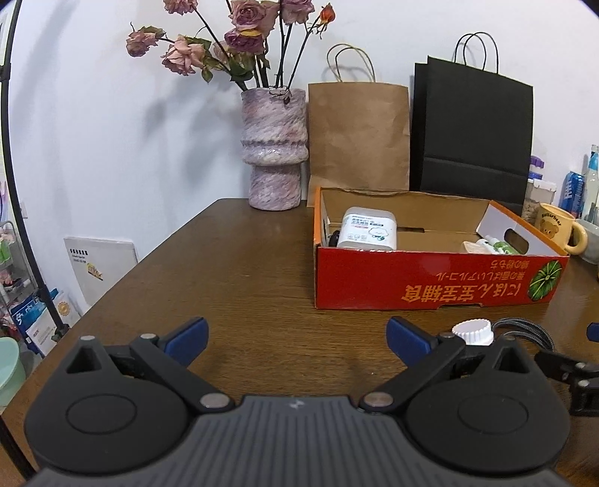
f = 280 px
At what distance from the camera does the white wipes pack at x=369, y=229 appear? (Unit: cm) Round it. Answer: It's 30cm away.
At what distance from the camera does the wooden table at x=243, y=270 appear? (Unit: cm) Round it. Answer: It's 36cm away.
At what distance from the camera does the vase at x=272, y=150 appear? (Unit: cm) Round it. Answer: It's 50cm away.
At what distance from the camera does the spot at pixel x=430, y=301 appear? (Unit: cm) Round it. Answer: It's 27cm away.
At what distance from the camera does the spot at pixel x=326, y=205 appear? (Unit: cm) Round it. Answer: It's 47cm away.
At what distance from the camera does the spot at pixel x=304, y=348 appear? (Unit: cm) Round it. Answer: It's 23cm away.
